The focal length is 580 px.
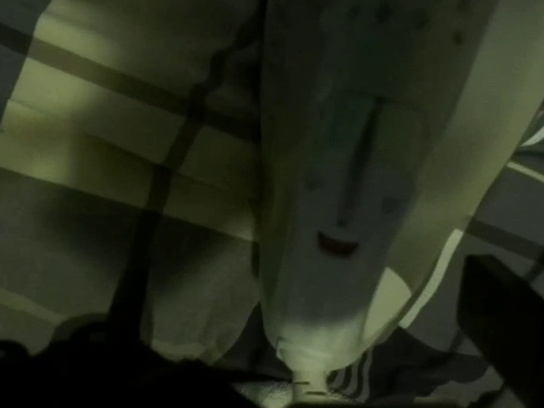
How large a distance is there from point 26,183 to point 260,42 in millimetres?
121

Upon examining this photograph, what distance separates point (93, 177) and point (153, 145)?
32mm

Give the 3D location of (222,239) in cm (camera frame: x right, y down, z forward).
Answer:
(-2.4, 1.7, 28.4)

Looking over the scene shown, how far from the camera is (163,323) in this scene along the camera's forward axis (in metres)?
0.31

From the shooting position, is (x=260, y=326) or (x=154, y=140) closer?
(x=154, y=140)

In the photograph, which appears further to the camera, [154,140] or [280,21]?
[154,140]

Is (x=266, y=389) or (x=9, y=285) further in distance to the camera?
(x=266, y=389)

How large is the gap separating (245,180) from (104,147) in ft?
0.21

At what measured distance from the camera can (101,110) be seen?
236mm

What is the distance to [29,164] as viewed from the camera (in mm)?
246

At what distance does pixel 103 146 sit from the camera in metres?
0.25

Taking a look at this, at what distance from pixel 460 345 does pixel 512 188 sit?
0.10m

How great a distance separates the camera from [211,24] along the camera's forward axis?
223 millimetres

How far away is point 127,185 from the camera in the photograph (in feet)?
0.85

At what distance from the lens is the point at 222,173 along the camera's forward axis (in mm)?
262

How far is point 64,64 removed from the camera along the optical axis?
0.22 meters

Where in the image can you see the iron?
(379, 147)

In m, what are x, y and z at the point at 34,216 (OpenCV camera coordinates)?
(-0.111, 0.006, 0.261)
